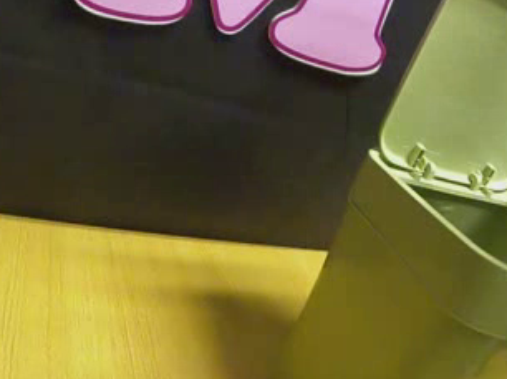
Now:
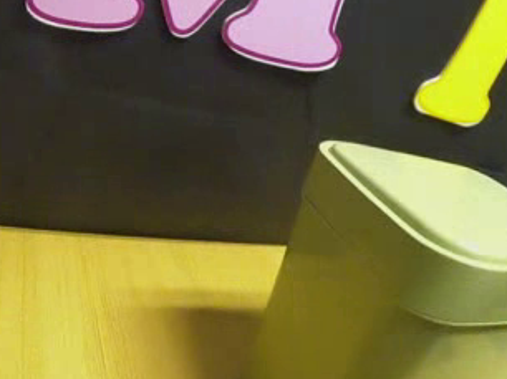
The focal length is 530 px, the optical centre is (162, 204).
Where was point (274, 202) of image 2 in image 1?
[309, 205]
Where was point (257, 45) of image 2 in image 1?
[303, 46]
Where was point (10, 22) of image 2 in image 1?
[54, 9]
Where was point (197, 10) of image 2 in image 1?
[246, 7]
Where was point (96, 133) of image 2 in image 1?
[134, 127]
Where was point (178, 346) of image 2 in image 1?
[204, 348]
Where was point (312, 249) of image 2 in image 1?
[356, 254]
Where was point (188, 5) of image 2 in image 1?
[236, 2]
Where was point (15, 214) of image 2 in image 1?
[45, 205]
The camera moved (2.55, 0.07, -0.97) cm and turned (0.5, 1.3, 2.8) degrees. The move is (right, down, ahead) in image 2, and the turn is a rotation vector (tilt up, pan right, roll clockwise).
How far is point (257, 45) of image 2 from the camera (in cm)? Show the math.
Match in image 1: (303, 46)
Lens distortion: too large to triangulate
Depth ≈ 55.4 cm
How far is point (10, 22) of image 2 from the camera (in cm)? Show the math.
Match in image 1: (54, 9)
Lens distortion: too large to triangulate
Depth ≈ 49.1 cm
